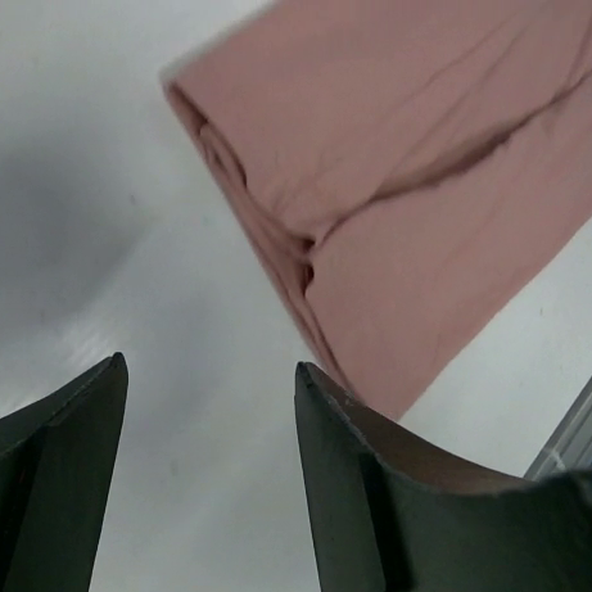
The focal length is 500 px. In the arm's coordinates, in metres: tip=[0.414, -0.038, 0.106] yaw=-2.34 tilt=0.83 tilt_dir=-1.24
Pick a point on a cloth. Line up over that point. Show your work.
Cloth: pixel (406, 153)
Going straight down, the gripper lands at: (127, 318)
Gap right in the image ≈ 0.166 m
Gap up in the image ≈ 0.086 m
Image right, in the arm's axes = (cos(yaw), sin(yaw)) = (cos(-2.34), sin(-2.34)) = (-0.696, -0.718)
Image up, in the arm's axes = (-sin(yaw), cos(yaw)) = (0.718, -0.696)
Move = gap right * image right + gap up * image up = 0.166 * (-0.696, -0.718) + 0.086 * (0.718, -0.696) = (-0.054, -0.179) m
Goal = tip + move = (0.414, -0.038) + (-0.054, -0.179) = (0.360, -0.217) m
Distance to move = sqrt((-0.054)^2 + (-0.179)^2) = 0.187 m
Lined up already (within 0.02 m)? 0.187 >= 0.02, so no
